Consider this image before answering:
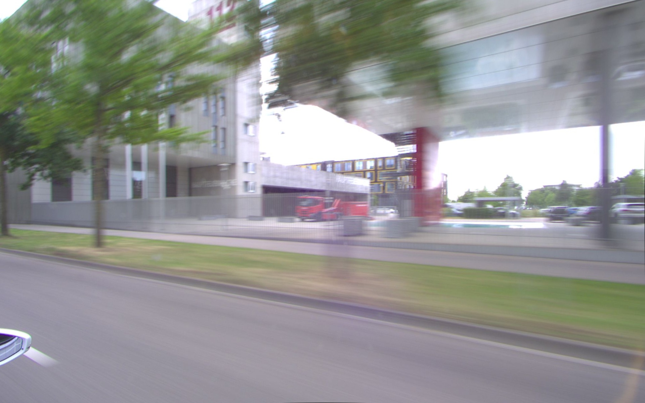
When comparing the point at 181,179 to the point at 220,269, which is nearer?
the point at 220,269

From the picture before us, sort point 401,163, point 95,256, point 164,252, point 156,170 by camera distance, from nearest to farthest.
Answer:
point 95,256
point 164,252
point 401,163
point 156,170

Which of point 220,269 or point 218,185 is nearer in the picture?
point 220,269

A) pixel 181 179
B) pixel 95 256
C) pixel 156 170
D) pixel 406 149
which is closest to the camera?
pixel 95 256

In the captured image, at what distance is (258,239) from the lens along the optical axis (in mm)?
16691

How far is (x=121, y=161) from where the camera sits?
3989cm

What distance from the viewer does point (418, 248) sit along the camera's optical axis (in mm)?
12546

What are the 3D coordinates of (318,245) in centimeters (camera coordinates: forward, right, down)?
(1418, -18, 156)

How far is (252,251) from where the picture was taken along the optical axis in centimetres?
1239

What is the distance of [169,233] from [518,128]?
25.2m

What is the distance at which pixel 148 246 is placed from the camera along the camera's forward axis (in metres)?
13.3

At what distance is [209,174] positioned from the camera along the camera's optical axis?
152 feet

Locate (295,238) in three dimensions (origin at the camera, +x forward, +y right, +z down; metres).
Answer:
(15.61, -1.28, 1.40)

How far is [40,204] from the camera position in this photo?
32020 mm

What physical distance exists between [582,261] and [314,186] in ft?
164

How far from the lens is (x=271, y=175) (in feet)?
161

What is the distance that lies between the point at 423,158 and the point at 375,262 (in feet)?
53.0

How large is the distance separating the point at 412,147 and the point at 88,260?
20.8m

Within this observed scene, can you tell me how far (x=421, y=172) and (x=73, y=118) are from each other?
66.3 feet

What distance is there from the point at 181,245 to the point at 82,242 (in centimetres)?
445

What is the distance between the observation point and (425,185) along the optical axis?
23.8 m

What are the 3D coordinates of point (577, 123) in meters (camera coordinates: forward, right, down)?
(22.63, 17.46, -5.56)
